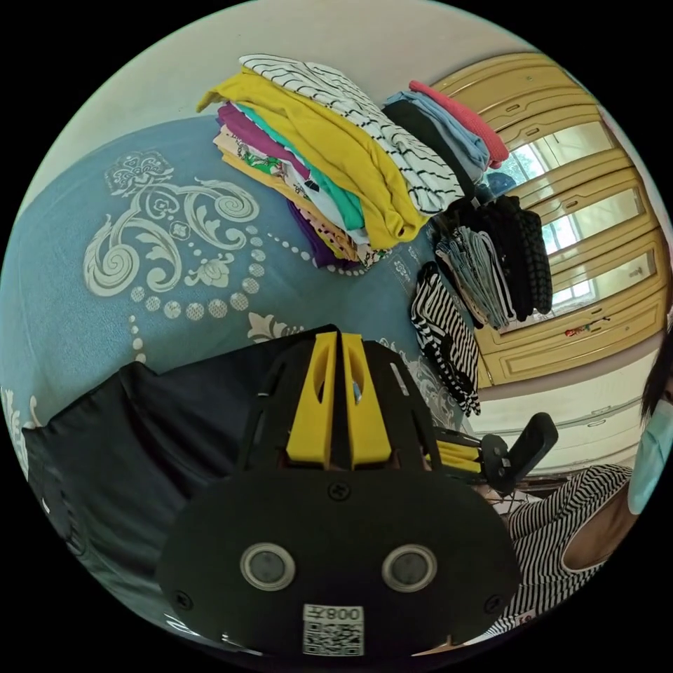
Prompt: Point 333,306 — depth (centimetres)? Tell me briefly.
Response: The distance from the camera to point 333,306 is 30.7 centimetres.

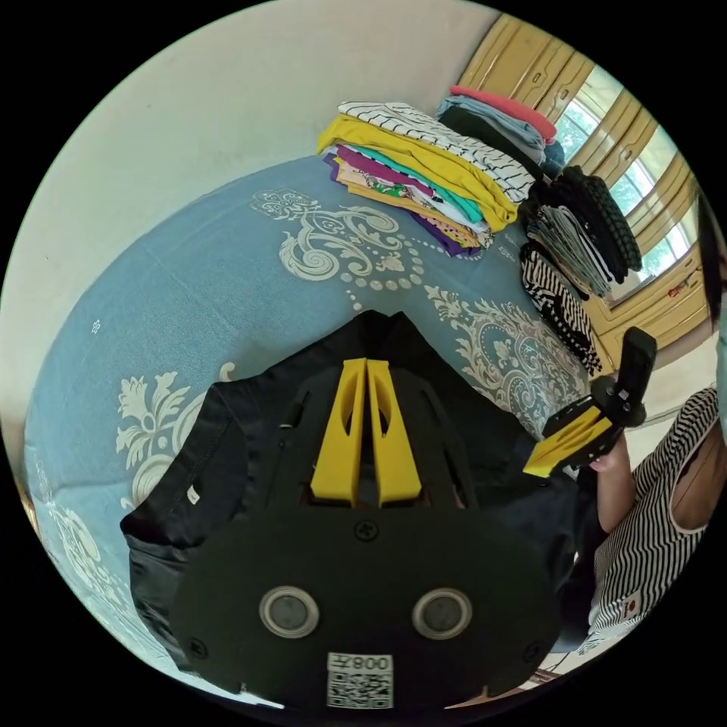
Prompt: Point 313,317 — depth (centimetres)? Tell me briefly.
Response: The distance from the camera to point 313,317 is 28.1 centimetres.

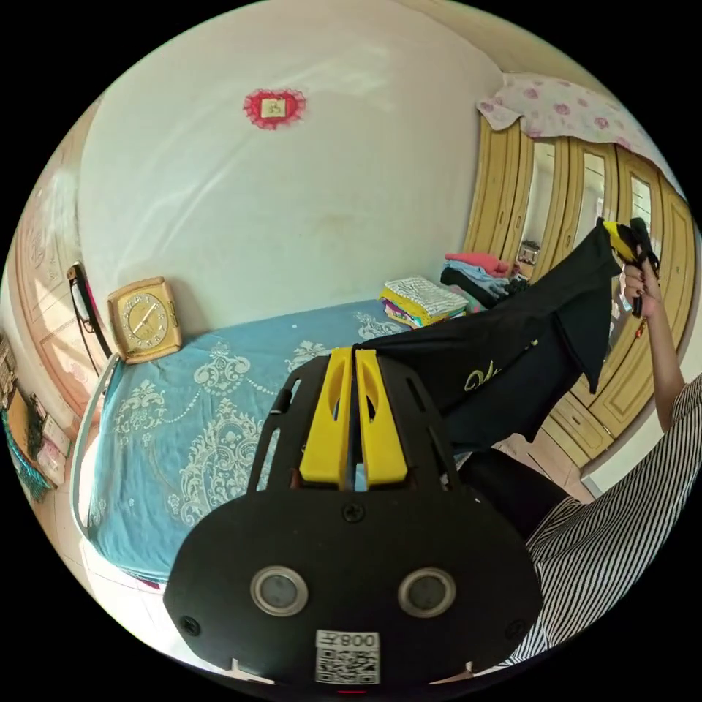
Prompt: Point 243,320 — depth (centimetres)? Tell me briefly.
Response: The distance from the camera to point 243,320 is 114.8 centimetres.

